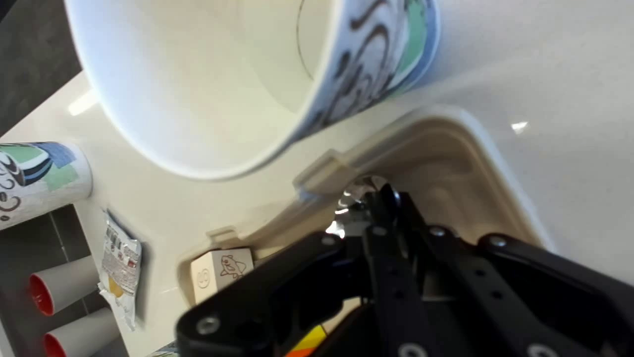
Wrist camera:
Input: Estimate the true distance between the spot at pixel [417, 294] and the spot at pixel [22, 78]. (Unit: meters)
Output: 2.596
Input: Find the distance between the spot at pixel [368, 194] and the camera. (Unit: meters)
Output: 0.166
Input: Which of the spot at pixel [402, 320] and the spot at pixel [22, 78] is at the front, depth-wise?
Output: spot at pixel [402, 320]
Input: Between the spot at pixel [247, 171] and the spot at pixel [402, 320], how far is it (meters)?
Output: 0.046
